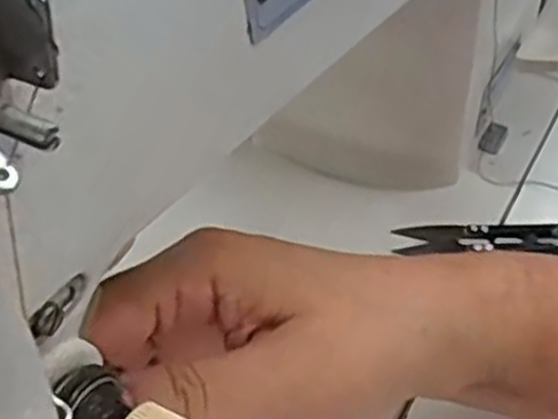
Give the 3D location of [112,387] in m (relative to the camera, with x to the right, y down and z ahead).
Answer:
(-0.037, 0.040, 0.189)

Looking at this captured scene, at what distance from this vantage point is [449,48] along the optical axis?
1.177ft

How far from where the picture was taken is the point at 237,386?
22.3 cm

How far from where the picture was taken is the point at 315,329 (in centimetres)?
23.1

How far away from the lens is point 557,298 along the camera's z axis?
0.854 feet

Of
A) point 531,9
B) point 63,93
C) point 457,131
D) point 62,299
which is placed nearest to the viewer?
point 63,93

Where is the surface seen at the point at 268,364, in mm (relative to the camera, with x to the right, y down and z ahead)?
(-3, 42, 227)

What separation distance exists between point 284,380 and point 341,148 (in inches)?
8.07

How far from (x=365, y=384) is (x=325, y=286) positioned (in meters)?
0.03

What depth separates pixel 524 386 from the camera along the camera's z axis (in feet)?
0.87

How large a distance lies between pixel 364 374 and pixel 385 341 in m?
0.01

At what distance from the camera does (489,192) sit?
0.42m

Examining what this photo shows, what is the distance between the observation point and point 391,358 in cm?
23.7

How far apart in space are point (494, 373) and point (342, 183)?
0.18 metres

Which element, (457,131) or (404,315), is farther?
(457,131)

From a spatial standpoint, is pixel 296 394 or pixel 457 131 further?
pixel 457 131

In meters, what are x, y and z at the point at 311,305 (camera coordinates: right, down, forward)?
(0.010, 0.027, 0.237)

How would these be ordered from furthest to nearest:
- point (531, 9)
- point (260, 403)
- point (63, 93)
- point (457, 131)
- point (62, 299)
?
point (531, 9)
point (457, 131)
point (260, 403)
point (62, 299)
point (63, 93)

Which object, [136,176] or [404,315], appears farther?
[404,315]

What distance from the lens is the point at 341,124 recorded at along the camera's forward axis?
402 millimetres

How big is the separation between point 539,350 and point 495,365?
0.01 m

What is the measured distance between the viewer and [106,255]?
184 millimetres
